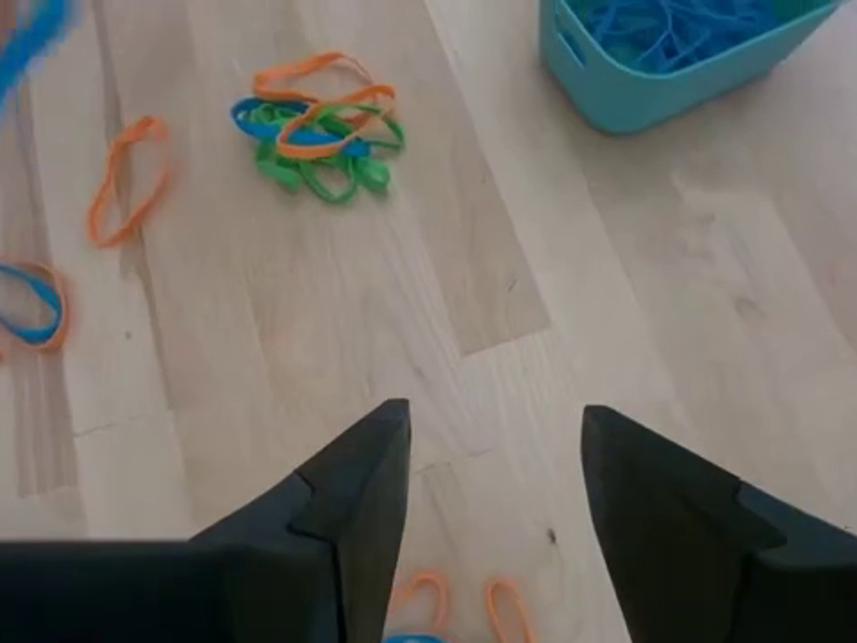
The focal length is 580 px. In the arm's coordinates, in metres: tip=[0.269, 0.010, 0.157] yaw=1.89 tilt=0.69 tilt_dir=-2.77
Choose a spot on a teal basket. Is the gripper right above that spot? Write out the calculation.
Teal basket: at (625, 99)
Where the gripper would land: (482, 480)
Error right in the picture ≈ 0.073 m
Error up in the picture ≈ 0.179 m
Picture right, in the arm's axes = (cos(yaw), sin(yaw)) = (cos(1.89), sin(1.89)) = (-0.314, 0.949)
Picture up, in the arm's axes = (-sin(yaw), cos(yaw)) = (-0.949, -0.314)
Move = error right × picture right + error up × picture up = 0.073 × (-0.314, 0.949) + 0.179 × (-0.949, -0.314) = (-0.193, 0.013) m
Goal = tip + move = (0.269, 0.010) + (-0.193, 0.013) = (0.076, 0.023) m
Length of the move = √((-0.193)² + 0.013²) = 0.193 m
Lined up (within 0.02 m)? 0.193 ≥ 0.02, so no
